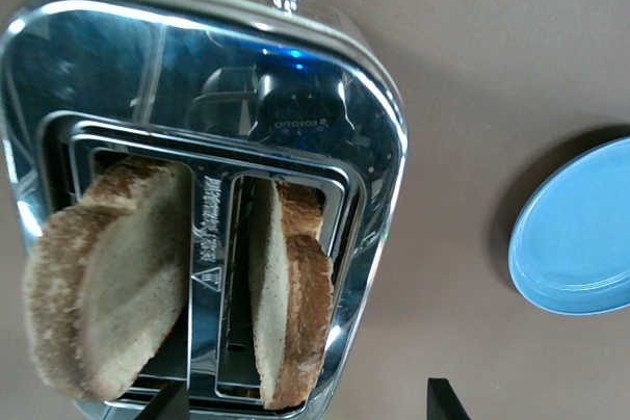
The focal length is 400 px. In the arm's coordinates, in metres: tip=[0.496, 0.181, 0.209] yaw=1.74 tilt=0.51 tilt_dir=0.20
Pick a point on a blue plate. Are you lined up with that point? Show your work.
Blue plate: at (598, 226)
Where the gripper would land: (310, 387)
Error right in the picture: about 0.269 m
Error up in the picture: about -0.070 m (as if seen from straight overhead; perspective puts the point's pixel above the landing spot)
Picture right, in the arm's axes = (cos(yaw), sin(yaw)) = (cos(1.74), sin(1.74)) = (-0.168, 0.986)
Picture up, in the arm's axes = (-sin(yaw), cos(yaw)) = (-0.986, -0.168)
Move = error right * picture right + error up * picture up = 0.269 * (-0.168, 0.986) + (-0.070) * (-0.986, -0.168) = (0.024, 0.277) m
New position = tip + move = (0.496, 0.181) + (0.024, 0.277) = (0.520, 0.458) m
Distance to move = sqrt(0.024^2 + 0.277^2) = 0.278 m
Lined up (within 0.02 m)? 0.278 >= 0.02, so no
